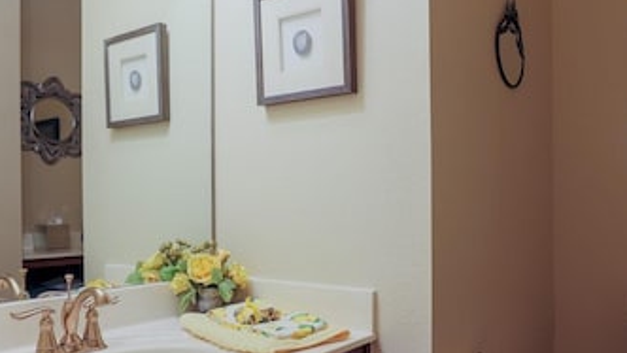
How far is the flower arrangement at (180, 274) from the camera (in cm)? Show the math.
Opposite edges: (151, 253), (245, 298)
Actual span: about 30.8 cm
Span in the image = sqrt((245 - 151)^2 + (298 - 253)^2) = 104 px
Focal length: about 530 px
Depth = focal length * actual span / span in the image = 530 * 30.8 / 104 = 157.0 cm
